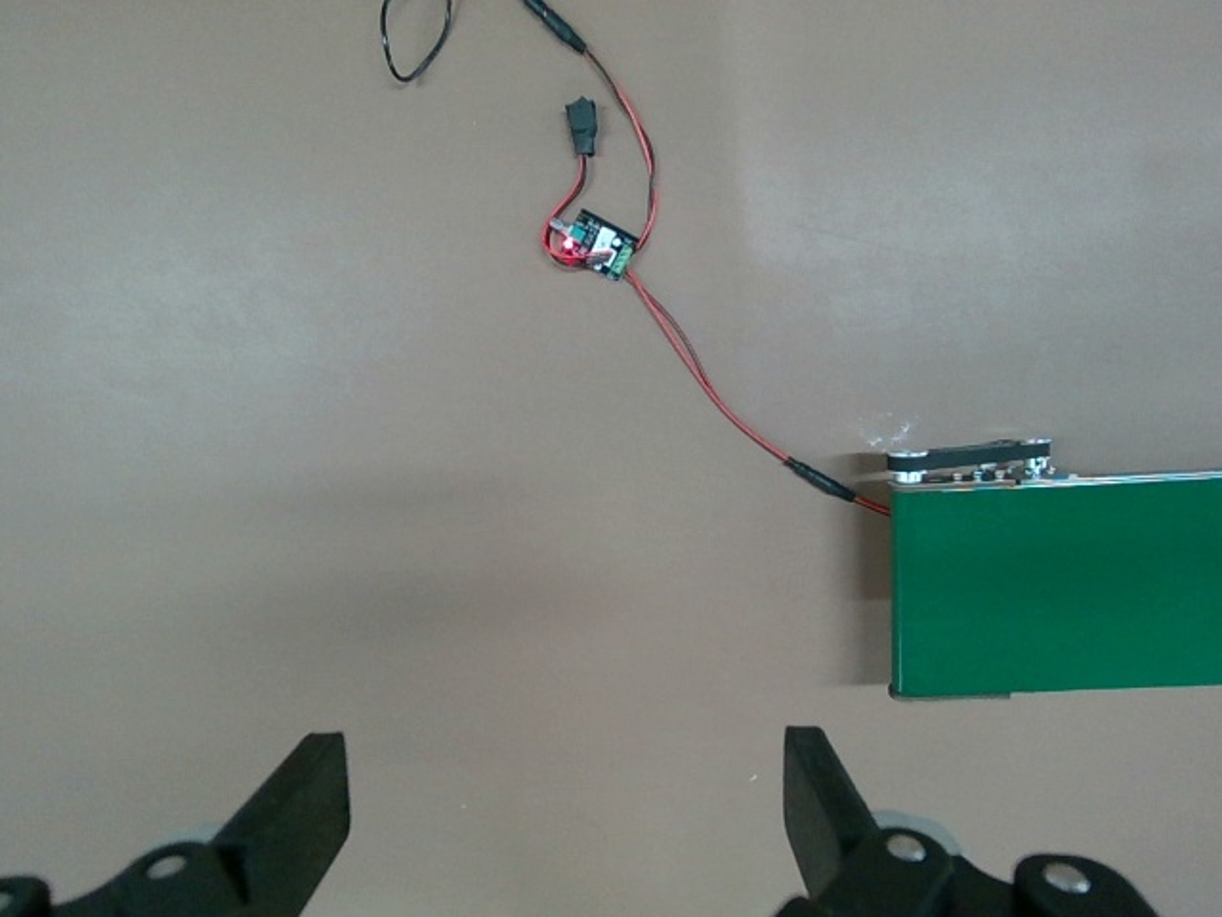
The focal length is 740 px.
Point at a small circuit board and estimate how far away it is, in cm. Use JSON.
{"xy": [600, 239], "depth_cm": 54.5}
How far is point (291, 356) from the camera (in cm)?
58.1
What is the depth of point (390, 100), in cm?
54.7
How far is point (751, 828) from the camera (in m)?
0.622
